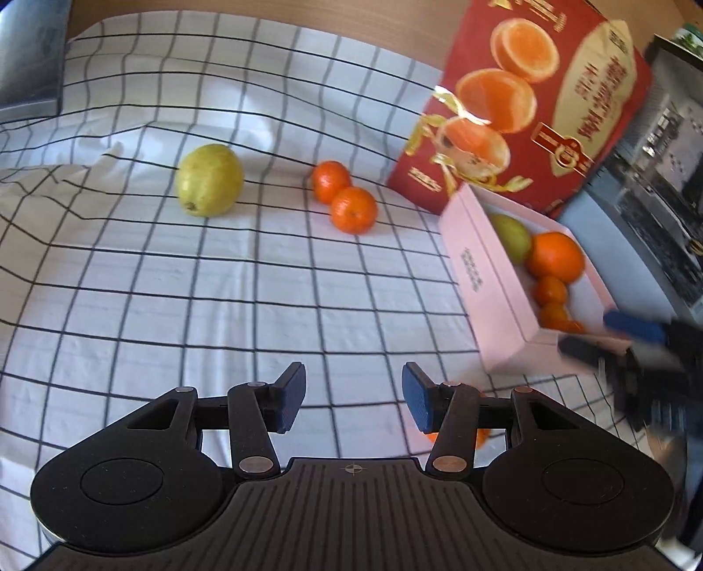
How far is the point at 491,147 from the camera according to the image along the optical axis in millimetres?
315

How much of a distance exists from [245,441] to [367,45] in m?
0.39

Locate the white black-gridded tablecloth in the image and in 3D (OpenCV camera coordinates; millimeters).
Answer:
(219, 307), at (-92, 12, 218)

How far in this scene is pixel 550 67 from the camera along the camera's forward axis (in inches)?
9.39

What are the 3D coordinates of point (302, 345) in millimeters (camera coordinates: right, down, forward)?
(-33, 38, 222)

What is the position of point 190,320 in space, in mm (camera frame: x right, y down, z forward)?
(-108, 20, 203)

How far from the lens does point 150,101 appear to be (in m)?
0.26

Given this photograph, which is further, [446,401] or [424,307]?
[424,307]

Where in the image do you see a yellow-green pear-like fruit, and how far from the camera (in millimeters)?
[210,180], 232 millimeters

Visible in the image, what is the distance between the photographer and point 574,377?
29.6 centimetres

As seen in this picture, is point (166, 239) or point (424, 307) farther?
point (424, 307)

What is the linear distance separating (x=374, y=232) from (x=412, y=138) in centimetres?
12.6

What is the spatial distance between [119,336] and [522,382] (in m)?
0.33

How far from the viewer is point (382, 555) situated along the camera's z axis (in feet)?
0.12

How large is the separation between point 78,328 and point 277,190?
0.755ft

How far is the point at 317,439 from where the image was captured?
0.601 ft

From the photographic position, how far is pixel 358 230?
0.30 meters

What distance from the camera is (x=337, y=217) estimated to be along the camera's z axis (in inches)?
11.66

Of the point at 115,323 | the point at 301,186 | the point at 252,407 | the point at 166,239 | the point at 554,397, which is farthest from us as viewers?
the point at 301,186
